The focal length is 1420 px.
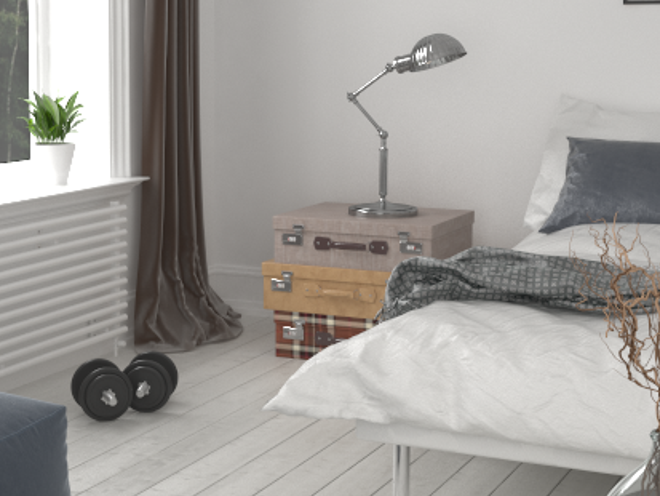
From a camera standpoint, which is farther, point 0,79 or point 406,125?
point 406,125

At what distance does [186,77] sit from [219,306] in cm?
104

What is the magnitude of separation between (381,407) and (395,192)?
8.18ft

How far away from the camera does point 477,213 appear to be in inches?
232

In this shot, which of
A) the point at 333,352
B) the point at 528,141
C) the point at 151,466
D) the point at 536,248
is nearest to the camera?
the point at 333,352

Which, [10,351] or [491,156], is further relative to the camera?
[491,156]

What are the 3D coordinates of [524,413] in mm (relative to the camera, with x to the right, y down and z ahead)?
(461, 391, 3426)

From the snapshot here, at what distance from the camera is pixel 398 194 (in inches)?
237

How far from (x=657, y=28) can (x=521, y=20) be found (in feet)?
1.76

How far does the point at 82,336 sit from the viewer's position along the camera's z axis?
541 centimetres

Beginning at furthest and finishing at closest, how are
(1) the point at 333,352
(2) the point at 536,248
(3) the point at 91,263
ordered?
(3) the point at 91,263
(2) the point at 536,248
(1) the point at 333,352

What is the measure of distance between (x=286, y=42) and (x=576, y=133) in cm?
140

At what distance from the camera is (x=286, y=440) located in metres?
4.42

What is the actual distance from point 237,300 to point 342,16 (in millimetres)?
1355

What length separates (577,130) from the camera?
5.41m

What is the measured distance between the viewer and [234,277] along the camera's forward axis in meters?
6.36

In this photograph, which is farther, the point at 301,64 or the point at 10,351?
the point at 301,64

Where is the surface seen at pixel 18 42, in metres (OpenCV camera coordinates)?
(-1.23, -0.81, 5.49)

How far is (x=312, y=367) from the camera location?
363cm

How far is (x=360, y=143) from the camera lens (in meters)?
6.04

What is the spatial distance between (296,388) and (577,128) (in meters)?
2.22

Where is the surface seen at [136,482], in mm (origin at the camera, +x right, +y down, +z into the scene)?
(-543, 655, 3988)

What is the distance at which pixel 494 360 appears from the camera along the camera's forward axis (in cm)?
351
